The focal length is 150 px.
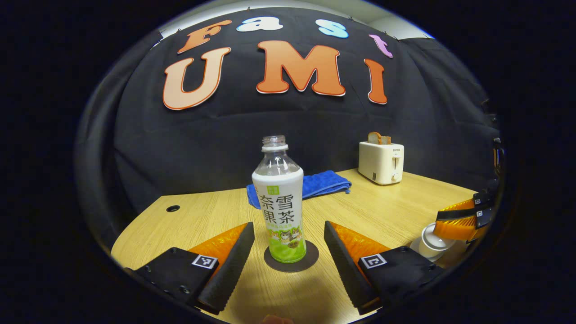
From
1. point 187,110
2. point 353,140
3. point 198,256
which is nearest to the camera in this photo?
point 198,256

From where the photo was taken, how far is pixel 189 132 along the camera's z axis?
36.2cm

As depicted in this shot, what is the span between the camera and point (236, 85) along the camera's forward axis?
355mm

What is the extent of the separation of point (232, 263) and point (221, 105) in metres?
0.436

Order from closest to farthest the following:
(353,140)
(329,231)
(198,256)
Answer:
(198,256) → (329,231) → (353,140)

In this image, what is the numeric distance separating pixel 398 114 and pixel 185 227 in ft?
2.636

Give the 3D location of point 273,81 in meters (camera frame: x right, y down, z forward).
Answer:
(-0.044, -0.293, 0.376)

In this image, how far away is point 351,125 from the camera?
1.603 ft

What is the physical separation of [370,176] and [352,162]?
148 mm

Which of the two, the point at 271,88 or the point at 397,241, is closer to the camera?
the point at 397,241

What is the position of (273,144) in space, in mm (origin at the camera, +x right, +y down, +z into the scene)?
(-13, -21, 129)

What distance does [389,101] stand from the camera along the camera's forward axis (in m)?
0.411

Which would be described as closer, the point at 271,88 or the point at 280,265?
the point at 280,265

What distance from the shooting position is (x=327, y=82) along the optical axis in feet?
1.357

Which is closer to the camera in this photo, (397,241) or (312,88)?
(397,241)

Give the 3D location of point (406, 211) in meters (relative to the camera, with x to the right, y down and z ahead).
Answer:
(0.252, 0.113, 0.213)

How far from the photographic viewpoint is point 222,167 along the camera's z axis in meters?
0.429

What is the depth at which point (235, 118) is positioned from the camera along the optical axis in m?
0.388

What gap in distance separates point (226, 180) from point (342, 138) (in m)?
0.449

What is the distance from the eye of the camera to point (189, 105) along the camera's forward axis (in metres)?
0.333

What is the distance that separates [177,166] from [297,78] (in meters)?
0.516

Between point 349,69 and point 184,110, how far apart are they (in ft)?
2.036

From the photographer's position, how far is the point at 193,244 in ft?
0.631
